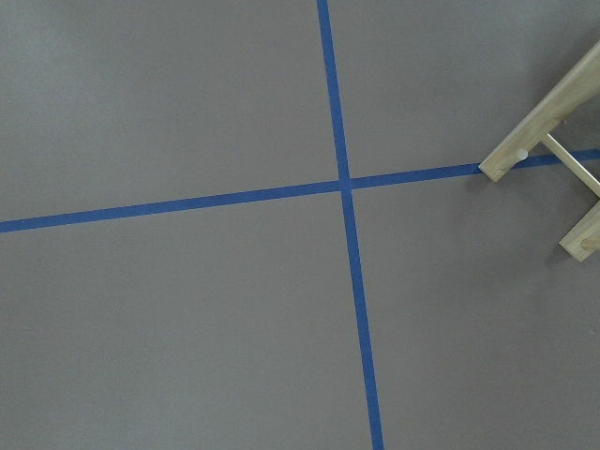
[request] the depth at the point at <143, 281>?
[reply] Roughly 400 mm.
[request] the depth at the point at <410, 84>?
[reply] Roughly 399 mm.
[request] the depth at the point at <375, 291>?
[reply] Roughly 397 mm.
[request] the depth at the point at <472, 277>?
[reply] Roughly 395 mm.
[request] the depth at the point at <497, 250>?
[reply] Roughly 396 mm.
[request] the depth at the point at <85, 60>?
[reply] Roughly 405 mm.
